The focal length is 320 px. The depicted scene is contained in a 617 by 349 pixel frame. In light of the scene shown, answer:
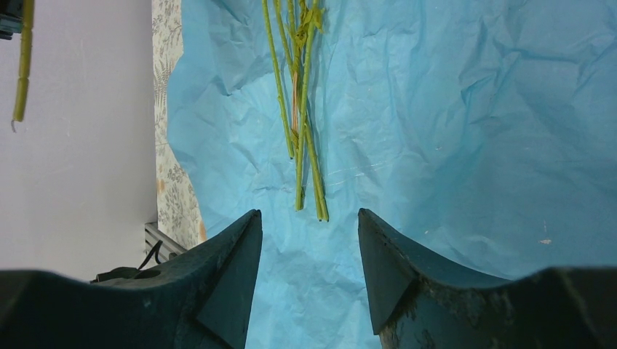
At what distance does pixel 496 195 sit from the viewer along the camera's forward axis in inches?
6.51

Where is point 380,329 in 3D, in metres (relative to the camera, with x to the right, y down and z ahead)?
(0.023, 0.050, 0.103)

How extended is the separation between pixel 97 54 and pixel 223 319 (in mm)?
816

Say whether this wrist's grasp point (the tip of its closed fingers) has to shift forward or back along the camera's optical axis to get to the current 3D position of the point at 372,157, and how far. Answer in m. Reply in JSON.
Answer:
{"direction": "forward", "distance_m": 0.102}

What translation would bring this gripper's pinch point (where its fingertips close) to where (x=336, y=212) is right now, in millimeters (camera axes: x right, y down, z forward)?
(24, 13, 139)

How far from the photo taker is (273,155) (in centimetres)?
35.7

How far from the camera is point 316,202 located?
30.4 cm

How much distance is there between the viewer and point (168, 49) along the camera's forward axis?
601 mm

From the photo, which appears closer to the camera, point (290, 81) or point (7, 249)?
point (290, 81)

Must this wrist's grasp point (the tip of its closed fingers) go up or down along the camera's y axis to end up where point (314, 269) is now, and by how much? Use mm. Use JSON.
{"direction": "down", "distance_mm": 71}

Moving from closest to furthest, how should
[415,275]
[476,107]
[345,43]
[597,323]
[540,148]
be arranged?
[597,323]
[415,275]
[540,148]
[476,107]
[345,43]

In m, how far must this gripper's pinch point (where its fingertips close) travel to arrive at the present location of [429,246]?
0.102

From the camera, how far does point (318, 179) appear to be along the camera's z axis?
299mm

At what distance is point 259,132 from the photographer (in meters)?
0.372

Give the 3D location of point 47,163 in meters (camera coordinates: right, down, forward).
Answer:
(-0.554, -0.030, 0.653)

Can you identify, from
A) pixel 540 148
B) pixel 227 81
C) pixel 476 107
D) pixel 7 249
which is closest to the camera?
pixel 540 148

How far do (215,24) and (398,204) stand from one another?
327mm

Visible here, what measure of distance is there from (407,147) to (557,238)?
10.7 centimetres

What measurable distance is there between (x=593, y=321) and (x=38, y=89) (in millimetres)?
857

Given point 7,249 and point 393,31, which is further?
point 7,249

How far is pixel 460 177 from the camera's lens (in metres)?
0.188

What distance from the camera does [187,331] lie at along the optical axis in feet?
0.210

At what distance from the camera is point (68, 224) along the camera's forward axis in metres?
0.687

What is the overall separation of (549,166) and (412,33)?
0.401 feet

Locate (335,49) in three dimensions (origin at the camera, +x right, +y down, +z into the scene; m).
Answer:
(0.020, -0.108, 0.263)

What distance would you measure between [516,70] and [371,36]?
0.358ft

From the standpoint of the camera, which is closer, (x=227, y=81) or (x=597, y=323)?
(x=597, y=323)
